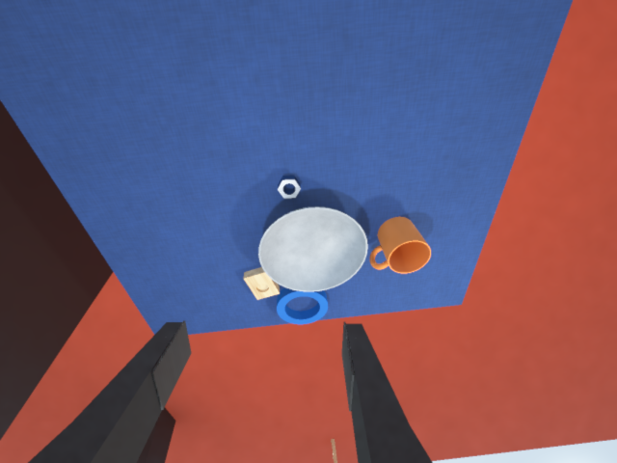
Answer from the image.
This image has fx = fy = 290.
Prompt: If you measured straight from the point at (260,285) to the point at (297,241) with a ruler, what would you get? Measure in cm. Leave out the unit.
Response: 12.8

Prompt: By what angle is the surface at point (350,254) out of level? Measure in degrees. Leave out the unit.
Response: 46

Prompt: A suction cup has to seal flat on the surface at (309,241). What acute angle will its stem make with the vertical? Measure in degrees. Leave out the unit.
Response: 0

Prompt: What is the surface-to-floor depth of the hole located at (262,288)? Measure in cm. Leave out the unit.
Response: 0.6

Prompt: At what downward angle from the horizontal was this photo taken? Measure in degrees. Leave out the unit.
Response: 54

